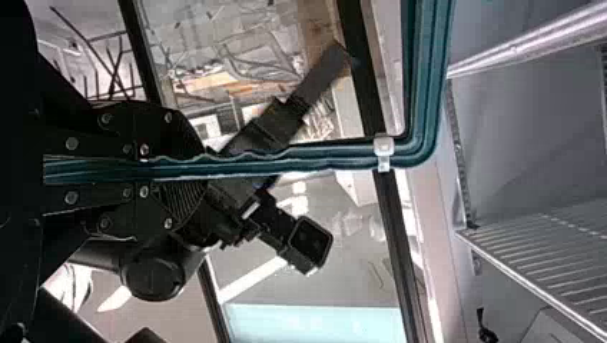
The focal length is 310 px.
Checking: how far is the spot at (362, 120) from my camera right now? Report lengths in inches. 44.2in from the camera.
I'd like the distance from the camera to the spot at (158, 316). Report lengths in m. I'd estimate 1.474m.
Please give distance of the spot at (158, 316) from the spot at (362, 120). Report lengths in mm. Close to 1318mm.
